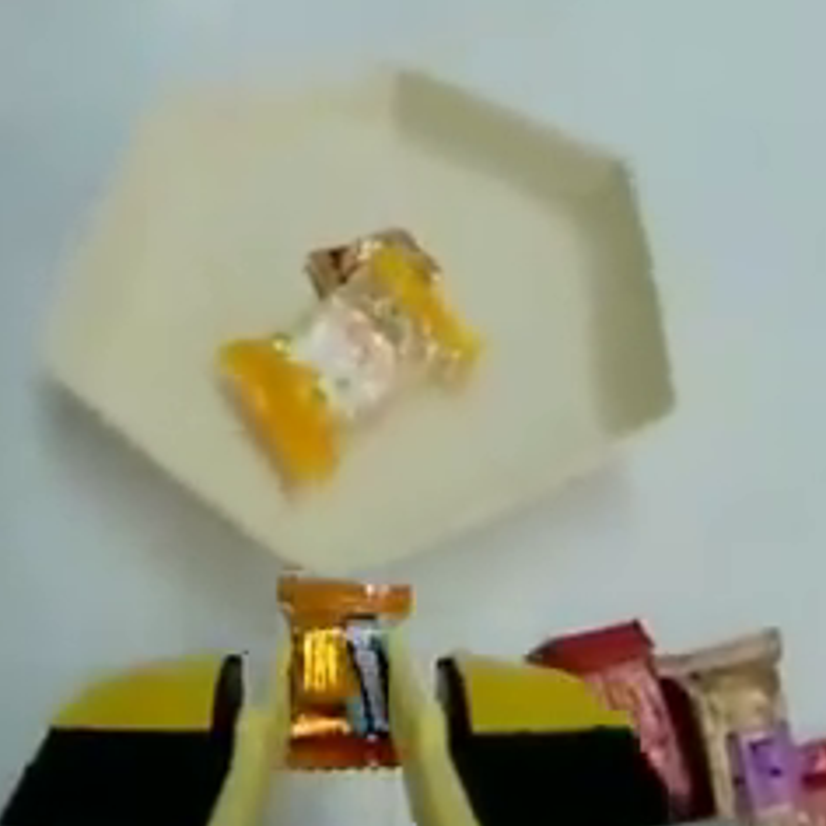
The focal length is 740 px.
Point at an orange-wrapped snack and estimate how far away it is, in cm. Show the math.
Location: (379, 337)
Opposite edges: (253, 427), (442, 300)
Apparent size = √((442 - 253)² + (427 - 300)²) = 228 px
Real size ≈ 7.5 cm
Depth = focal length · real size / apparent size = 740 · 7.5 / 228 = 24.3 cm
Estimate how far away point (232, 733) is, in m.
0.083
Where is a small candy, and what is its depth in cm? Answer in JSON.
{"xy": [614, 659], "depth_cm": 18.0}
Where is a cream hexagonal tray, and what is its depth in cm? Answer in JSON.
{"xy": [239, 180], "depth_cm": 30.0}
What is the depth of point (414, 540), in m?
0.207
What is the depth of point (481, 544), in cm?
21.4
